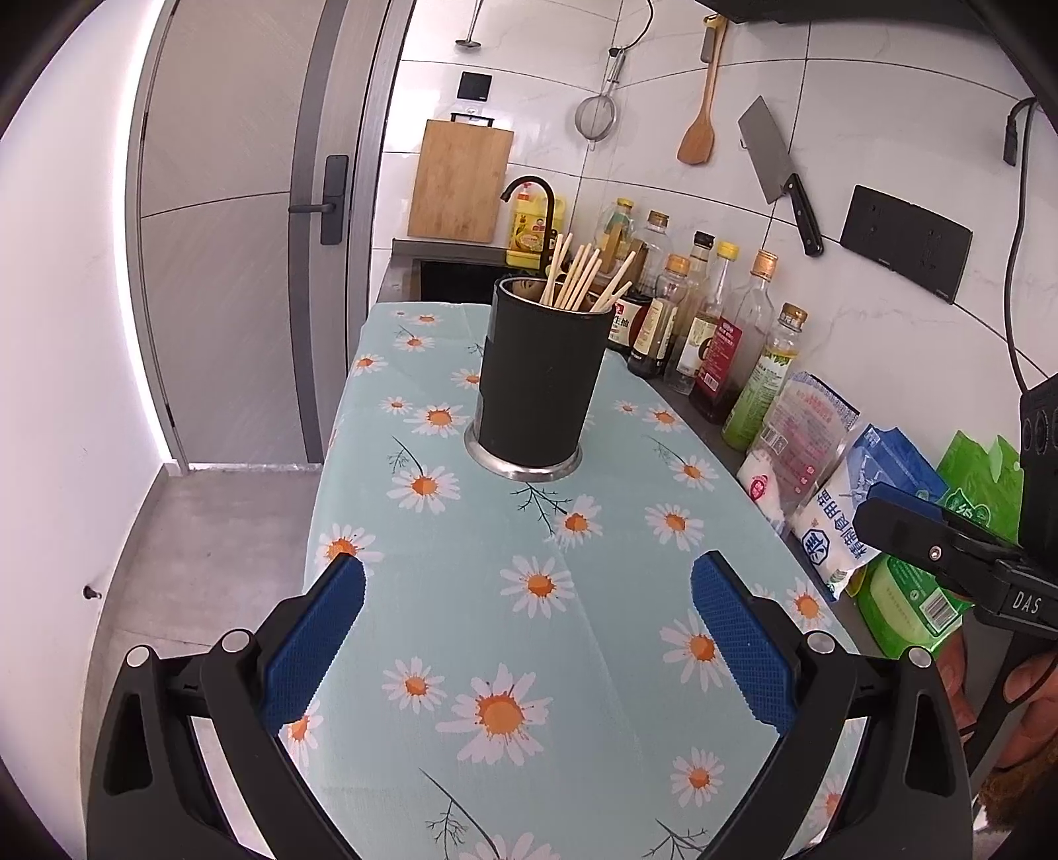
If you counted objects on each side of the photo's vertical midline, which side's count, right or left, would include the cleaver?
right

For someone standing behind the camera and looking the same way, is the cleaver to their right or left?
right

